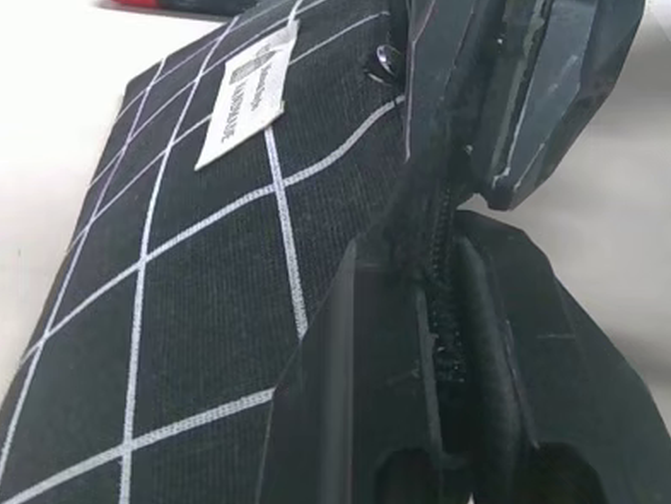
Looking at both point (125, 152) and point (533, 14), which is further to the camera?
point (125, 152)

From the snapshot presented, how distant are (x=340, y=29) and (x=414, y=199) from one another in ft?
0.316

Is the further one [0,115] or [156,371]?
[0,115]

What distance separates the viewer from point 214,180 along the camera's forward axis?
16.1 cm

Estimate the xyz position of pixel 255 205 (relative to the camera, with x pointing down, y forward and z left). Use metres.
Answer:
(-0.010, 0.143, 0.017)

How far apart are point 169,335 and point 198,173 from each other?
4.9 cm

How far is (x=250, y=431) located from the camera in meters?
0.112

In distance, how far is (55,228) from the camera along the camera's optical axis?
23.6cm

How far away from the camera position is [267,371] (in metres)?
0.115

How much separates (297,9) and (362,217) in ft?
0.322

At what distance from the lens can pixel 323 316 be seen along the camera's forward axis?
7.4cm

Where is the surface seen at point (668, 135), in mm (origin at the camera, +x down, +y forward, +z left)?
(-46, 260, -133)

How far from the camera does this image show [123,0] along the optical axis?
36.4 centimetres

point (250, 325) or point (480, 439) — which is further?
point (250, 325)

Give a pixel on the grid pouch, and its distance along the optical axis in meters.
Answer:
(168, 310), 0.140 meters

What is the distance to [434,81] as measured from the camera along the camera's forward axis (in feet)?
0.344

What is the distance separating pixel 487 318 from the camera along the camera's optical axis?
7.0 cm
